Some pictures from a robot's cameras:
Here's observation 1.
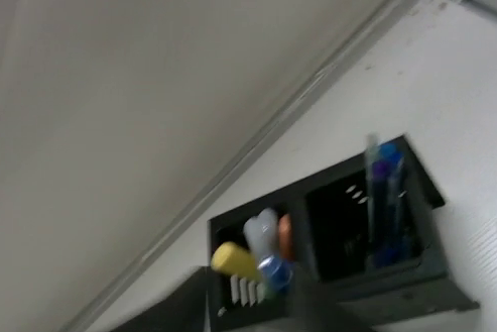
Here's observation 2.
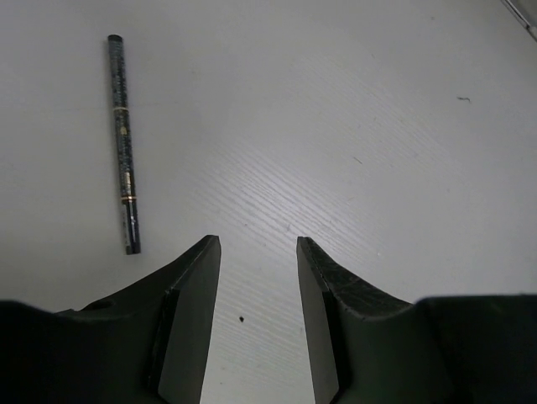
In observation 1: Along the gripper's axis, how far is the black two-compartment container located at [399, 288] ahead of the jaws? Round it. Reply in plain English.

The axial distance from the jaws to the black two-compartment container located at [399, 288] is 5 cm.

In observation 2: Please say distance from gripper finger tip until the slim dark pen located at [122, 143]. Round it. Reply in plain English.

Straight-line range from the fingertips to the slim dark pen located at [122, 143]: 12 cm.

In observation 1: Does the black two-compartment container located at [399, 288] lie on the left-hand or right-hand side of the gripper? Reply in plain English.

Compared with the jaws, the black two-compartment container located at [399, 288] is off to the right.

